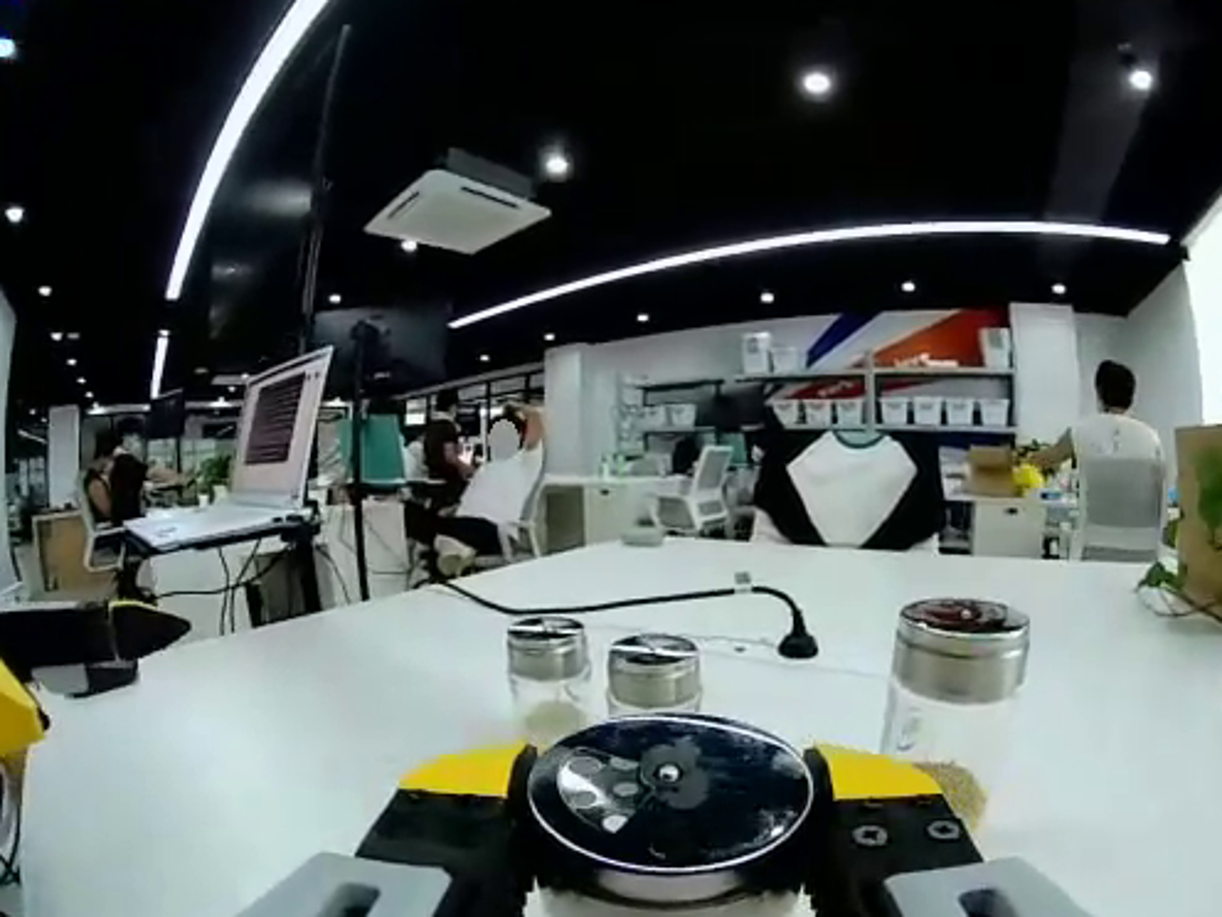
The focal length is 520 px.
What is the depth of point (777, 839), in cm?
6.9
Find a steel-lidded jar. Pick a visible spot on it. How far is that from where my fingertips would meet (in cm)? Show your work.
Where the fingertips would meet: pixel (714, 728), depth ≈ 12.8 cm
Steel-lidded jar: pixel (656, 666), depth ≈ 22.8 cm
Ahead = object depth - fingertip depth = 22.8 - 12.8 = 10.0 cm
Right of the fingertips ≈ -1.8 cm
Down from the fingertips ≈ 1.2 cm
Straight-line distance = √(ahead² + right² + down²) = √(10.0² + (-1.8)² + 1.2²) = 10.2 cm
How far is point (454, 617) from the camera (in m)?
0.564
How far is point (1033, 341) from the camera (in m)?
3.717
